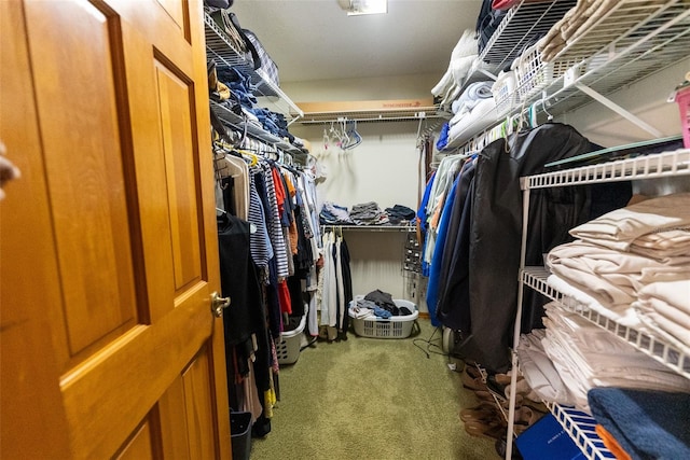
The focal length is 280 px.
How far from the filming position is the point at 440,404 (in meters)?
1.66

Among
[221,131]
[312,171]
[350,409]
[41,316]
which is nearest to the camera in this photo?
[41,316]

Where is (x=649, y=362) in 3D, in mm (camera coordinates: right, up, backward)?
(699, -304, -634)

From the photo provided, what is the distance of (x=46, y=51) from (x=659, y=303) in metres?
1.02

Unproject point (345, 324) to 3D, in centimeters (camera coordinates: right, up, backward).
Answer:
(0, -83, -243)

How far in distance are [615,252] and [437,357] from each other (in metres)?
1.79

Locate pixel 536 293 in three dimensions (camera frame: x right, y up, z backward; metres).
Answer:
(0.71, -0.24, -1.02)

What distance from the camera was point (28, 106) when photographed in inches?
13.7

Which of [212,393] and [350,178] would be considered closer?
[212,393]

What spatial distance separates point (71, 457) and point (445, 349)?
2.23 metres

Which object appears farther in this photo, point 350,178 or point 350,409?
point 350,178

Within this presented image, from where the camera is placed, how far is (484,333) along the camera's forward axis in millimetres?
1041

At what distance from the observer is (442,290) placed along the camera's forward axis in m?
1.20

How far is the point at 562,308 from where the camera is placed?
796mm

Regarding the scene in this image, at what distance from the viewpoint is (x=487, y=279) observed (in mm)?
1021

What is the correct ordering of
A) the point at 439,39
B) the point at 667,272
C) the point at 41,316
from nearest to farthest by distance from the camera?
the point at 41,316 → the point at 667,272 → the point at 439,39

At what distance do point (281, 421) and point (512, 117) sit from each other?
197 cm

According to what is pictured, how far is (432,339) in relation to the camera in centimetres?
239

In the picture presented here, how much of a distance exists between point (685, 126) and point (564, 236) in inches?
19.0

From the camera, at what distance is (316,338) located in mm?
2408

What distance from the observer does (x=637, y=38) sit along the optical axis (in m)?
0.79

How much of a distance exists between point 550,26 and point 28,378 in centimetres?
185

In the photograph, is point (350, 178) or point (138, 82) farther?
point (350, 178)
